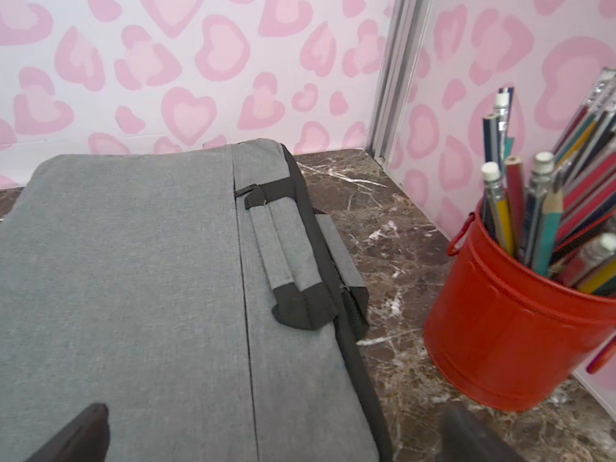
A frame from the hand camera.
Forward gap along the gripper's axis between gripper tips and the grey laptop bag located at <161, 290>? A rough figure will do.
Moving straight along its axis, the tool tip reaches the level of the grey laptop bag located at <161, 290> after 16 centimeters.
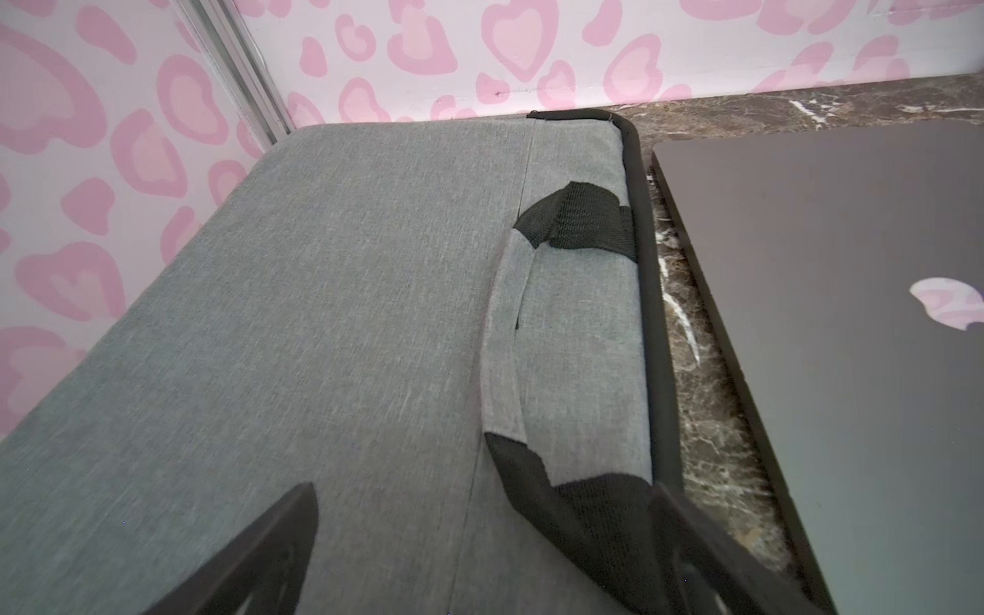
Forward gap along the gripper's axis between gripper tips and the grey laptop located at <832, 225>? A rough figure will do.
Moving straight along its axis, the tool tip reaches the level of the grey laptop located at <832, 225> after 14 centimeters.
